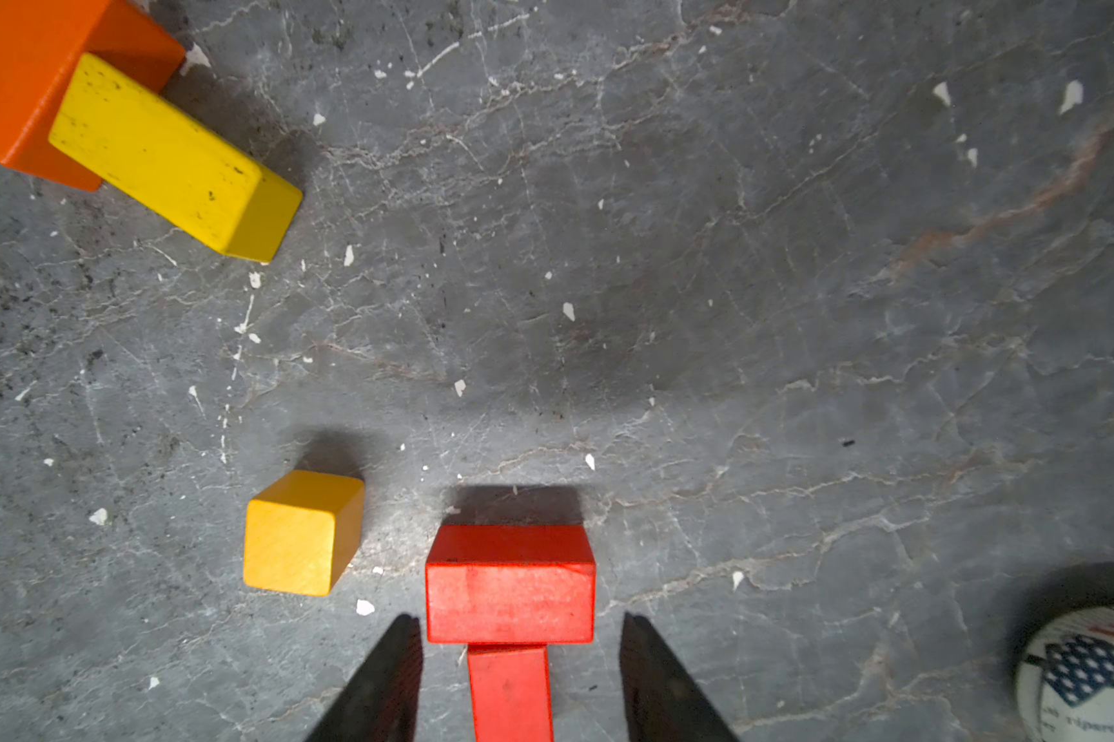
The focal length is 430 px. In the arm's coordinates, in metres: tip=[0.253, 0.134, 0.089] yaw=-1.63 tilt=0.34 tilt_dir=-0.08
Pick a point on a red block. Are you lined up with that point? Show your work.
Red block: at (508, 578)
Where the gripper would land: (533, 493)
Offset right in the picture ~ -0.008 m
Offset up in the picture ~ -0.019 m
Picture right, in the arm's axes = (cos(yaw), sin(yaw)) = (cos(-1.63), sin(-1.63)) = (-0.059, -0.998)
Picture up, in the arm's axes = (-sin(yaw), cos(yaw)) = (0.998, -0.059)
Move = offset right * picture right + offset up * picture up = -0.008 * (-0.059, -0.998) + (-0.019) * (0.998, -0.059) = (-0.018, 0.009) m
Target = tip + move = (0.253, 0.134) + (-0.018, 0.009) = (0.235, 0.143) m
Distance to move = sqrt((-0.018)**2 + 0.009**2) = 0.02012 m
Lined up (within 0.02 m)? 0.02012 >= 0.02, so no
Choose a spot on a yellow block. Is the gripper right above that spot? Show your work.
Yellow block: at (117, 130)
Where the gripper would land: (533, 493)
Offset right in the picture ~ -0.123 m
Offset up in the picture ~ 0.116 m
Picture right, in the arm's axes = (cos(yaw), sin(yaw)) = (cos(-1.63), sin(-1.63)) = (-0.059, -0.998)
Picture up, in the arm's axes = (-sin(yaw), cos(yaw)) = (0.998, -0.059)
Move = offset right * picture right + offset up * picture up = -0.123 * (-0.059, -0.998) + 0.116 * (0.998, -0.059) = (0.123, 0.116) m
Target = tip + move = (0.253, 0.134) + (0.123, 0.116) = (0.376, 0.250) m
Distance to move = sqrt(0.123**2 + 0.116**2) = 0.169 m
Lined up (within 0.02 m)? 0.169 >= 0.02, so no
